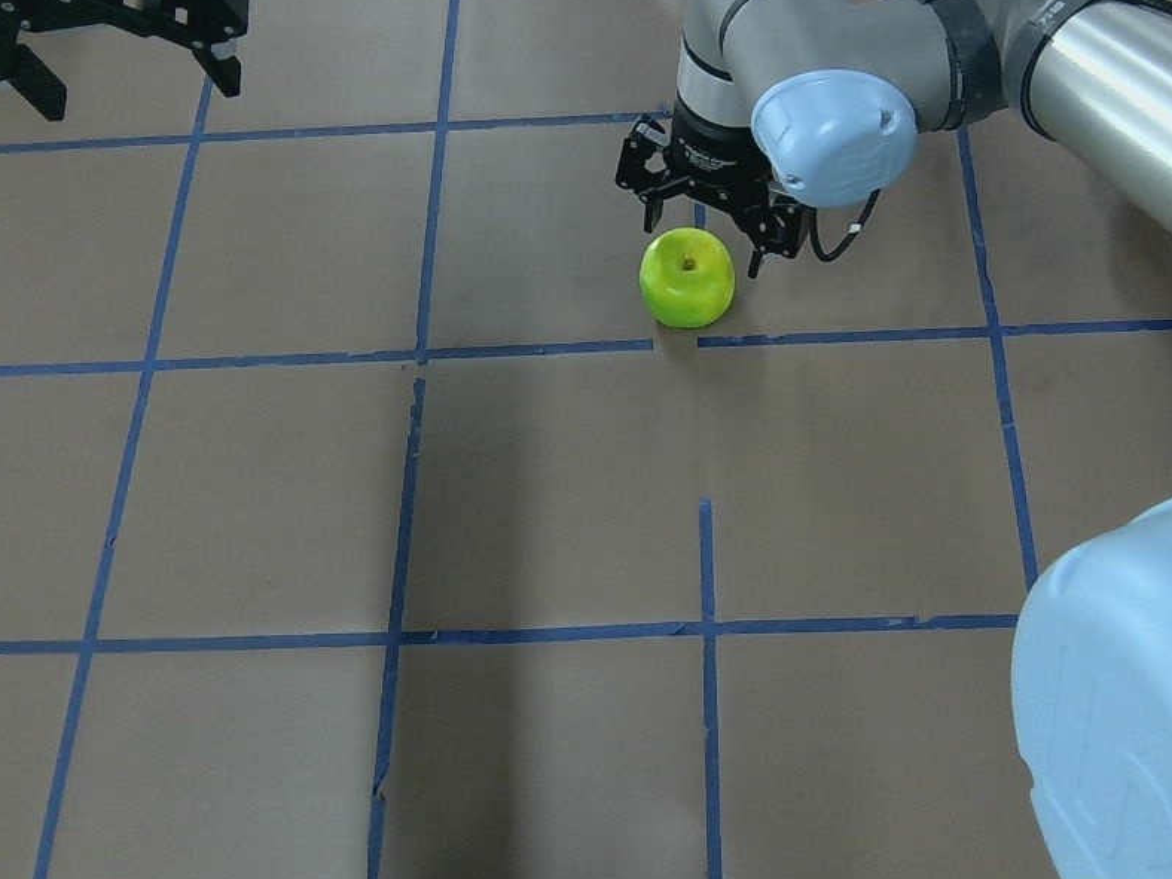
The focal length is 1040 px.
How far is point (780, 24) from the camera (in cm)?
53.9
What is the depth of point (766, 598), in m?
0.793
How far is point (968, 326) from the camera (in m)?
0.877
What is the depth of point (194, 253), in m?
0.947
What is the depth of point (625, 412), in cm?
86.3
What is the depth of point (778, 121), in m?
0.529
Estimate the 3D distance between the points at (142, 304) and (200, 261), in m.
0.063
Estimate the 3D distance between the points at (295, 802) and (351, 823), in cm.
4.5
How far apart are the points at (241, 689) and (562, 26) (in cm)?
67.0
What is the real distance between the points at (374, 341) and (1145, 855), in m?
0.772
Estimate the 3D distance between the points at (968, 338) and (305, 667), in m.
0.590
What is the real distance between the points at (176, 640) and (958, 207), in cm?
73.9
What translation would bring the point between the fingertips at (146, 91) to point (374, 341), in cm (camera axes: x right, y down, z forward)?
0.9, 12.2, 36.8
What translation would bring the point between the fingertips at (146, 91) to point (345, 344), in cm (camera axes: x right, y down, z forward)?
-1.6, 12.5, 36.8
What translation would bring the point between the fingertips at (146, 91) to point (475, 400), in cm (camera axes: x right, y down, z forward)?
10.3, 17.3, 33.7
